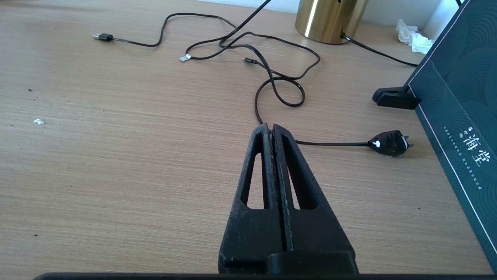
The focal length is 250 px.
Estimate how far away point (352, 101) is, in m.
0.372
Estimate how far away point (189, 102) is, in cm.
33.9
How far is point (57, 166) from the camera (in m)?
0.260
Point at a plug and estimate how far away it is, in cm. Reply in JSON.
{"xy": [389, 144], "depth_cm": 29.9}
